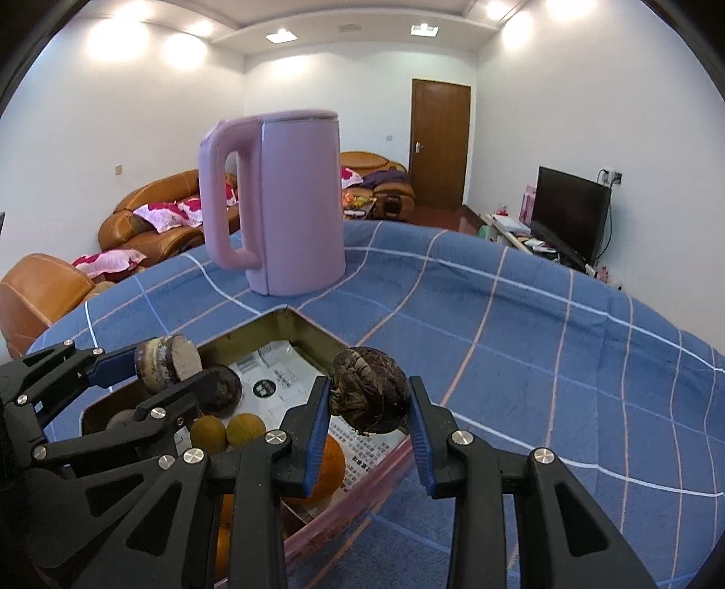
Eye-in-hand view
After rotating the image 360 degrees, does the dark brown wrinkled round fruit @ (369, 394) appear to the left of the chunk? no
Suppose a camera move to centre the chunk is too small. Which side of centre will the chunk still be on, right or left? left
